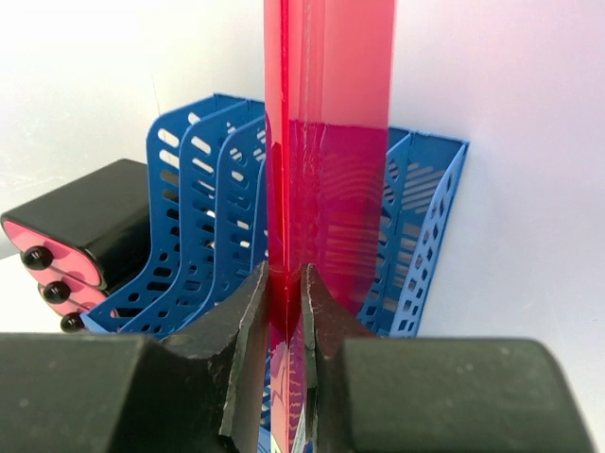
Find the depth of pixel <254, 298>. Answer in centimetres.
10.6 cm

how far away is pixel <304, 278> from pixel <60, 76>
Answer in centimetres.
72.5 cm

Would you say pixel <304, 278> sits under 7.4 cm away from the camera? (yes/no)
no

